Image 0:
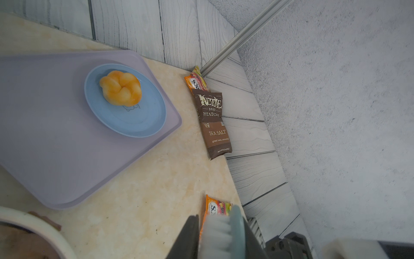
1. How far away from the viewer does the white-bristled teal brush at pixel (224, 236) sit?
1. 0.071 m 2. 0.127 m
1
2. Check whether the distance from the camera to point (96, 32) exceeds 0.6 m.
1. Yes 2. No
2
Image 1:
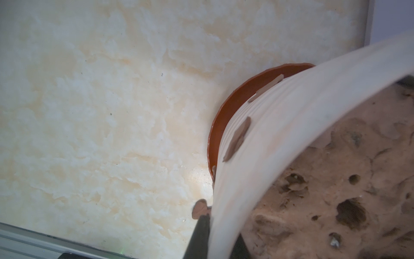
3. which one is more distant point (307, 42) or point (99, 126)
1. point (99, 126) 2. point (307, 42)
1
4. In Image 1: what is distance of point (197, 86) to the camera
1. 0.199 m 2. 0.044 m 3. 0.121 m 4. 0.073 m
1
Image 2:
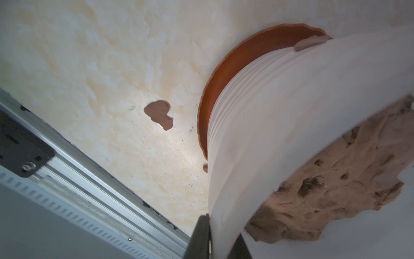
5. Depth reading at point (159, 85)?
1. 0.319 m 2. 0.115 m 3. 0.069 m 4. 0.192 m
4
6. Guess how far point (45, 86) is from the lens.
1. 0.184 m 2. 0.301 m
1
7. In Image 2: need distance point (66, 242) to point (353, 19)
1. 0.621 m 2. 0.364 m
1
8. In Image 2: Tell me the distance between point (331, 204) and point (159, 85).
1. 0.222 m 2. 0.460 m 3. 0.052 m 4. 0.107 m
1
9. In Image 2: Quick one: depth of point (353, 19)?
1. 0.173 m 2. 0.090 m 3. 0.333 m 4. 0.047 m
1
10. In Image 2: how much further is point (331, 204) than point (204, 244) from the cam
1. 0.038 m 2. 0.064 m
2
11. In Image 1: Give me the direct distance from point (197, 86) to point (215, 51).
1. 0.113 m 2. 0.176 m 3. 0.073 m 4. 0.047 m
4
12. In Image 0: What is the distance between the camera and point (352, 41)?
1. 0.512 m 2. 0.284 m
1
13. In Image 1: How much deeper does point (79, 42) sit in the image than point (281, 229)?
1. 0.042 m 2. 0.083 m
2
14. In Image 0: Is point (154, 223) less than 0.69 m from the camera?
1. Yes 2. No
1
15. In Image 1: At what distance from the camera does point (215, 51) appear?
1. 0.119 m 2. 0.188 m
2
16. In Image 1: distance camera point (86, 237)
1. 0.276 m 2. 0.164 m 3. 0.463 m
1
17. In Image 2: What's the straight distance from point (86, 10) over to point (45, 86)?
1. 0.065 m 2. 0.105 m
2
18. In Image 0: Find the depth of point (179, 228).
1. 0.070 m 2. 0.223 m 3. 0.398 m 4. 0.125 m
3
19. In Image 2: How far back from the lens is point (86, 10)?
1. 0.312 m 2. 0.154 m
2
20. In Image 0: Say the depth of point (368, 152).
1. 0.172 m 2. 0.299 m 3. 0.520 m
3
